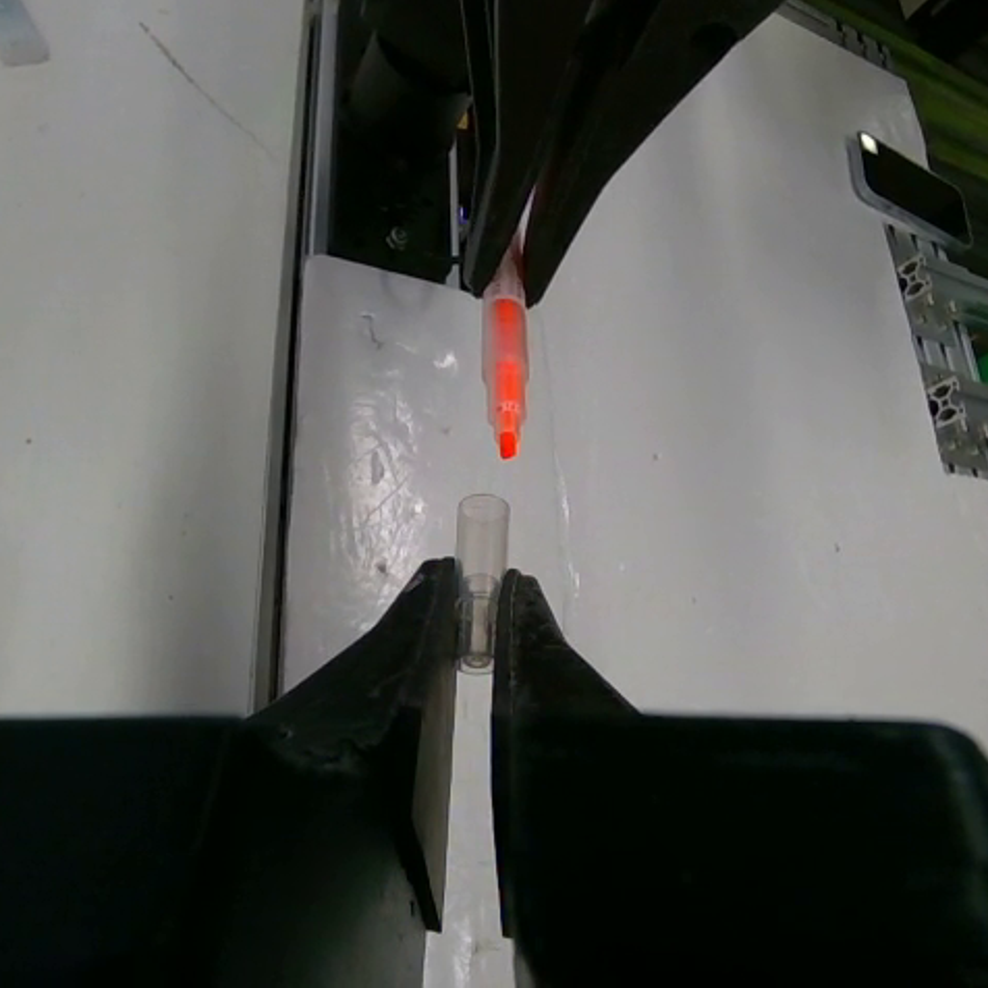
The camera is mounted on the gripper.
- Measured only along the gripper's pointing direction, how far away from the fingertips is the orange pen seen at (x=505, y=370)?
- 4.6 cm.
